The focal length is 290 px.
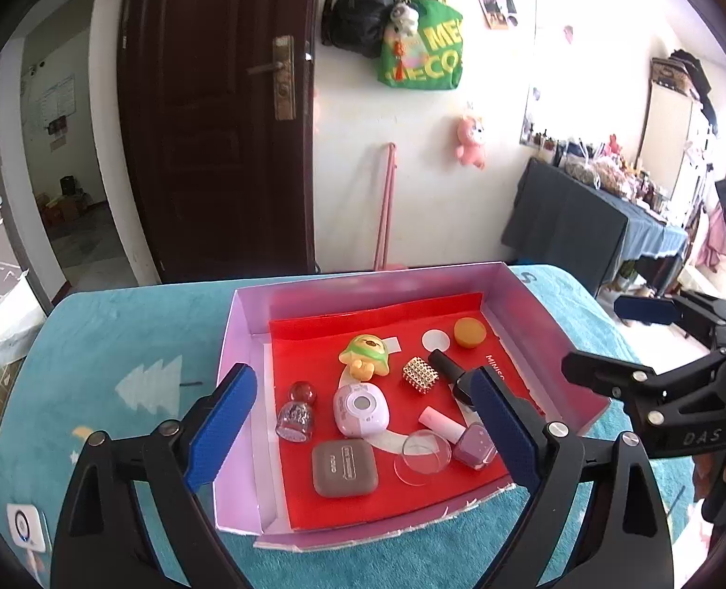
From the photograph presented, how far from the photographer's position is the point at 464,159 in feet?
3.537

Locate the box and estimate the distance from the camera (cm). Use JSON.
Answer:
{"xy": [242, 317], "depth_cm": 27.2}

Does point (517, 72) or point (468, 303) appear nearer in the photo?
point (468, 303)

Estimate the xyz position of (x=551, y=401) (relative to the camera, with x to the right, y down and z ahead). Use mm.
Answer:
(200, 114, 245)

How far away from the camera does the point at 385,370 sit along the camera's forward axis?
257mm

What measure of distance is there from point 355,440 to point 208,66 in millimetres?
977

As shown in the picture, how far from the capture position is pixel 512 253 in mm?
1602

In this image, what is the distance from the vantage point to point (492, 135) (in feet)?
3.601

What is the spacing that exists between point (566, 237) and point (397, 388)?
1218mm

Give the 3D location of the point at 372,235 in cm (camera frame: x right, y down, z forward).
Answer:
(4.4, -27.7, 135.0)

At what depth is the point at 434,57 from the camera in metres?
0.718

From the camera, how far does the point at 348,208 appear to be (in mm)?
1236

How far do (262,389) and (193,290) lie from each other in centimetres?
19.6

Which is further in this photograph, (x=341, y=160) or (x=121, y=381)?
(x=341, y=160)

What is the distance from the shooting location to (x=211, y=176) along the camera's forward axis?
0.819 m

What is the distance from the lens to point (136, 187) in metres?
0.850

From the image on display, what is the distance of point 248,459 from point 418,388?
6.32 inches

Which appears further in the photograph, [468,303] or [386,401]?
[468,303]
